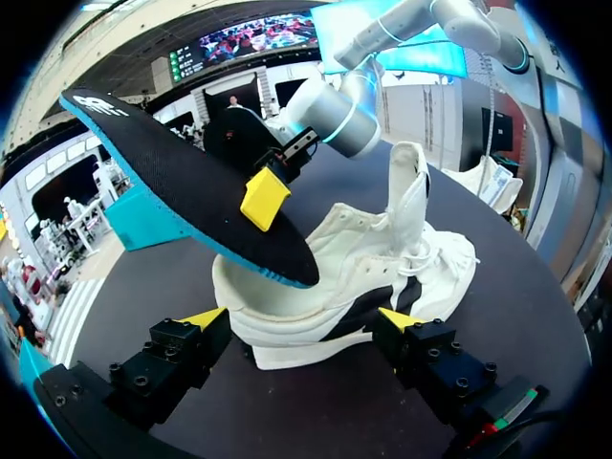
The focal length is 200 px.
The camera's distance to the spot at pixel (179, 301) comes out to 260 mm.
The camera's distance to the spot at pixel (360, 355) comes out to 171 mm.
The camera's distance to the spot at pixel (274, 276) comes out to 101 mm.
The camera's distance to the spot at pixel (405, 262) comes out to 138 mm.
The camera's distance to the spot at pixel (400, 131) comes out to 3806 mm.
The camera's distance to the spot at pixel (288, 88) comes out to 5450 mm.
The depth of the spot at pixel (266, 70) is 4964 mm.
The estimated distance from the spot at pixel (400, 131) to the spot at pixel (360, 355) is 4882 mm.
